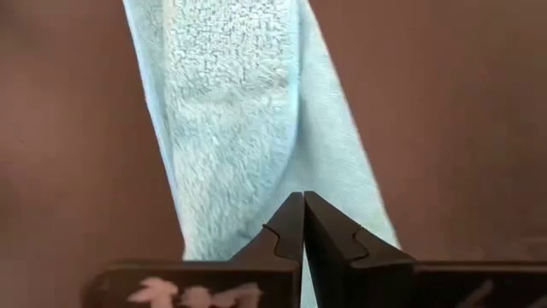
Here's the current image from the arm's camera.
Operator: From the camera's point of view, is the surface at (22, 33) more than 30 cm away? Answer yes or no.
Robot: No.
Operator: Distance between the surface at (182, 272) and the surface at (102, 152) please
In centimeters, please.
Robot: 16.8 cm.
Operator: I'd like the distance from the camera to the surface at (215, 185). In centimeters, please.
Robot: 14.7 cm.
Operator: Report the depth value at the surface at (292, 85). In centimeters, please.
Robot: 15.4 cm.
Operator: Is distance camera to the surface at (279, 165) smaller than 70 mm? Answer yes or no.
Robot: No.
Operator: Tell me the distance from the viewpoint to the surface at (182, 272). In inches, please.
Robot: 1.3 in.
